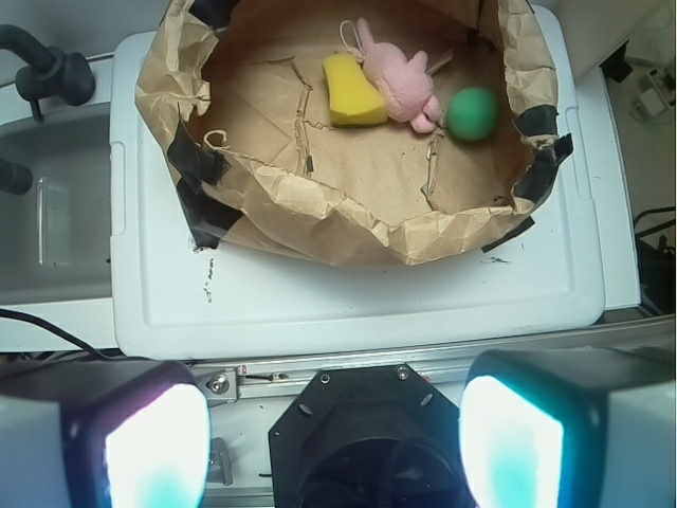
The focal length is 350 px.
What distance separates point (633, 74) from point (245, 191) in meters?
0.37

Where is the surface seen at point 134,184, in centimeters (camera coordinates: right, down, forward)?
(-16.1, -6.4, 29.4)

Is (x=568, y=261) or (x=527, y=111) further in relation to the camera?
(x=568, y=261)

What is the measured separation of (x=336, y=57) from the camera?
10.77 inches

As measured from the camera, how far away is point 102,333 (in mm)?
289

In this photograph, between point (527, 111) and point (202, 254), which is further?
point (202, 254)

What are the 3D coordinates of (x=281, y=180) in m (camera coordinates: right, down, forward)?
(-0.020, -0.039, 0.172)

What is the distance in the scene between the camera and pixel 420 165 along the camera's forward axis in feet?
0.95

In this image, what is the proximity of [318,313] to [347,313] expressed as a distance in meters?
0.02

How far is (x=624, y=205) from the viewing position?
0.926 feet

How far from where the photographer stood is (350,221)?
0.17 meters

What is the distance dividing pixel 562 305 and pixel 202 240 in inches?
11.85

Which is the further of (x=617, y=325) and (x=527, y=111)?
(x=617, y=325)

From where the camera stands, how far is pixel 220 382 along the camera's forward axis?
0.28m

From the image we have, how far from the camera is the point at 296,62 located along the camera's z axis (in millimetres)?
293

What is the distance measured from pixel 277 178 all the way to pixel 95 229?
0.722ft

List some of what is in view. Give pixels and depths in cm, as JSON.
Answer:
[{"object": "white lid", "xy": [349, 297], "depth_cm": 28.2}, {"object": "green ball", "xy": [471, 112], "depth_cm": 26.1}, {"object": "pink plush", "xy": [399, 79], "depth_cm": 26.1}]

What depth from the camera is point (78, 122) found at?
1.007 ft
